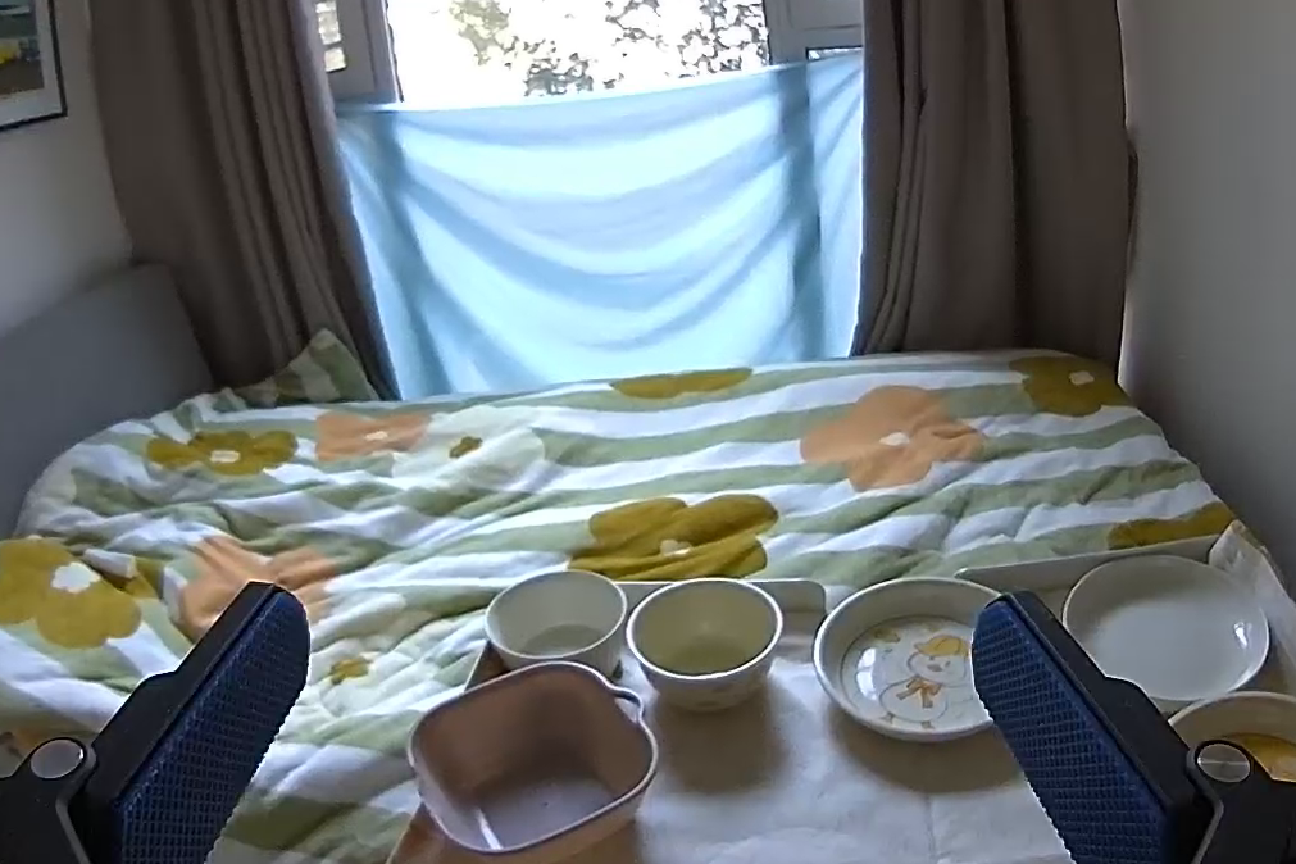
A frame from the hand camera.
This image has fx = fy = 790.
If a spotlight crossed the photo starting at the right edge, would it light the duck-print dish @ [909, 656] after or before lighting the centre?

Before

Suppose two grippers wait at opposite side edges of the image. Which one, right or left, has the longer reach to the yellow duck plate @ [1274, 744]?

Left

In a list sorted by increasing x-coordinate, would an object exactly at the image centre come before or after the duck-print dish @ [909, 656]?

Before

